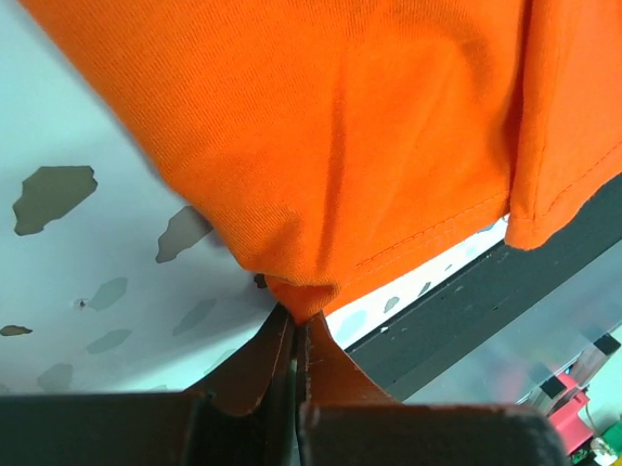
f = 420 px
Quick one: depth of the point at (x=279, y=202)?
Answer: Roughly 10.7 centimetres.
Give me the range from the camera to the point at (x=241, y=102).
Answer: Roughly 9.0 centimetres.
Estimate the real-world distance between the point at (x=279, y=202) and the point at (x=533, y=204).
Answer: Roughly 10.1 centimetres.
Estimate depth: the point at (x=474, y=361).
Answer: Roughly 31.6 centimetres.
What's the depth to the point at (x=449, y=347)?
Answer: Roughly 26.3 centimetres.
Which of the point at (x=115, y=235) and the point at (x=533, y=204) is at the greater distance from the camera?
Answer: The point at (x=533, y=204).
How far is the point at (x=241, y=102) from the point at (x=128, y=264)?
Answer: Roughly 4.8 centimetres.
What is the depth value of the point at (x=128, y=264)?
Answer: Roughly 10.3 centimetres.
